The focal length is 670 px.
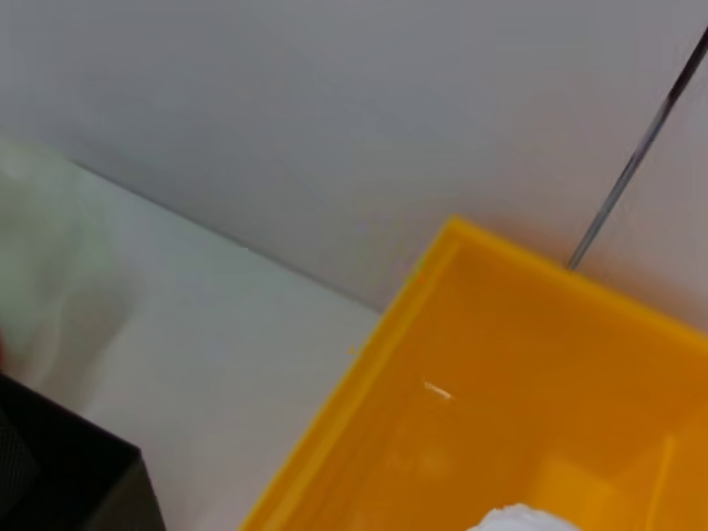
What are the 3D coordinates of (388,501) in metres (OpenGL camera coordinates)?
(0.013, -0.113, -0.325)

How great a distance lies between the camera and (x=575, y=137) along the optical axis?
282 millimetres

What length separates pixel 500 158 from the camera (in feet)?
0.995

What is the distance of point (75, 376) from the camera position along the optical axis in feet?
1.125

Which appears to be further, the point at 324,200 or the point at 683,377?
the point at 324,200

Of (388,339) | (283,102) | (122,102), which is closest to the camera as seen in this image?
(388,339)

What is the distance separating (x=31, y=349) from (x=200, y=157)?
0.448 feet

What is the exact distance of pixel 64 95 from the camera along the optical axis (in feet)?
1.321

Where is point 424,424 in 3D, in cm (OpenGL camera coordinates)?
(3.3, -8.3, -35.3)

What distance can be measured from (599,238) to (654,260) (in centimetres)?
2.6

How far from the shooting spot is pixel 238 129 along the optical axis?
14.14 inches

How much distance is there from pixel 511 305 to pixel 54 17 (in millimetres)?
285

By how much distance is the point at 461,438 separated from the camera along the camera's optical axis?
351mm

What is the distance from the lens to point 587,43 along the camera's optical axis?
0.254m

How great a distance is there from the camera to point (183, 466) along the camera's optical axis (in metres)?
0.322

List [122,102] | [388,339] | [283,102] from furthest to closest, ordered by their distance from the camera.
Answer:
[122,102], [283,102], [388,339]

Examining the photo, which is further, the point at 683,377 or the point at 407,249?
the point at 407,249

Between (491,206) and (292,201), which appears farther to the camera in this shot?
(292,201)

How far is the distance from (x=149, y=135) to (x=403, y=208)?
0.524 ft

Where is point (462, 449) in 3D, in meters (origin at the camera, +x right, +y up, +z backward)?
(0.052, -0.094, -0.347)

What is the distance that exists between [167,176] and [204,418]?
0.156 m

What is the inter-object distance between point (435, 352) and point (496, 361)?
3.1cm

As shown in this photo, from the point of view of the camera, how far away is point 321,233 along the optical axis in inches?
15.19
